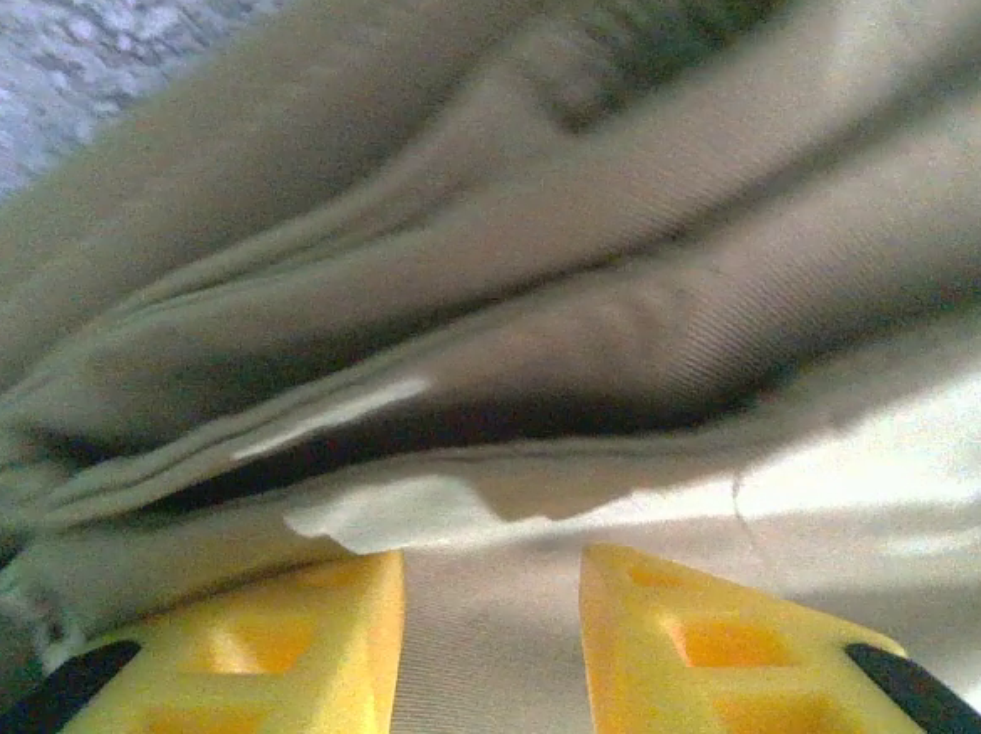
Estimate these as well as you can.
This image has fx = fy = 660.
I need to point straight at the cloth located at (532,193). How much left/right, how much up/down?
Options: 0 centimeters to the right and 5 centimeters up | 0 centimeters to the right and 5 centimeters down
0 centimeters to the right and 5 centimeters up
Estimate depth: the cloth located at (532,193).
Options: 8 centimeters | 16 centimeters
8 centimeters
